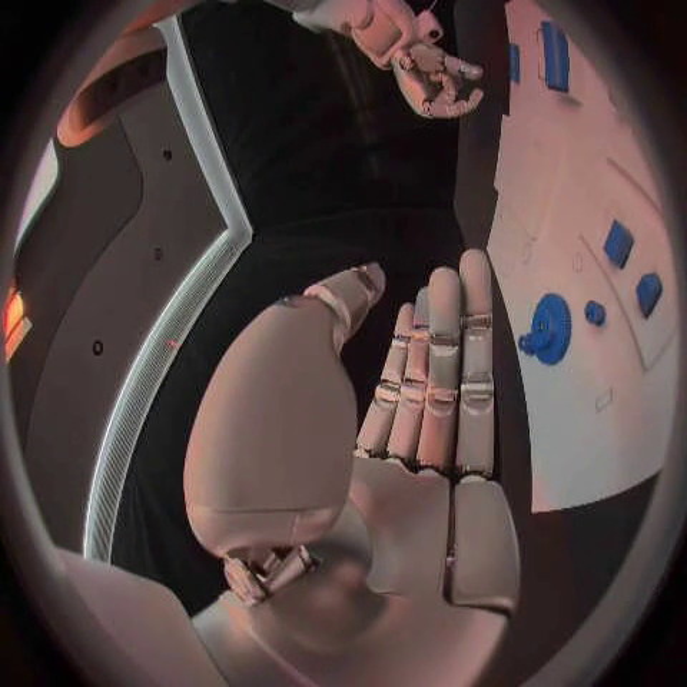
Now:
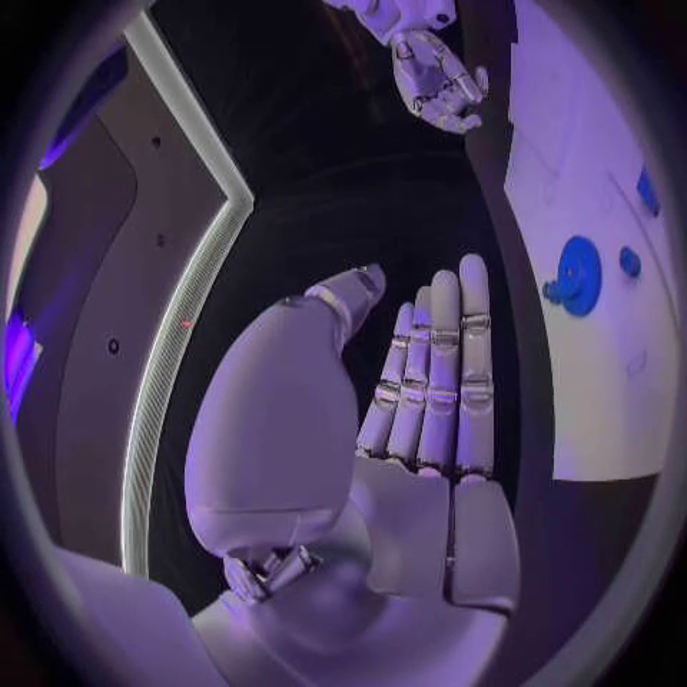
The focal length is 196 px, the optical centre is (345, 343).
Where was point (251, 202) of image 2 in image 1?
[249, 234]
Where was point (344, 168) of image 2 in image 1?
[340, 216]
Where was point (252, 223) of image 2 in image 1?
[248, 256]
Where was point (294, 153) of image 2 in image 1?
[295, 195]
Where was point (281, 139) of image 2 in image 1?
[284, 180]
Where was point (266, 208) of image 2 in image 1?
[264, 243]
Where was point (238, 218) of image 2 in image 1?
[235, 248]
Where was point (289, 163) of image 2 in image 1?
[289, 204]
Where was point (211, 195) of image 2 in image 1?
[211, 220]
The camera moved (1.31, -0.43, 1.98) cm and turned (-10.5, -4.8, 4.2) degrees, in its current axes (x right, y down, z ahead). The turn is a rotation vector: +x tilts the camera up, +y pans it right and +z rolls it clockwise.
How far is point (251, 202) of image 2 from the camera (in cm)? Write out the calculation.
In image 1: (249, 234)
Lens distortion: too large to triangulate
Estimated depth ≈ 148.1 cm
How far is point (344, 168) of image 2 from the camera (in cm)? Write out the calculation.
In image 1: (340, 216)
Lens distortion: too large to triangulate
Estimated depth ≈ 99.3 cm
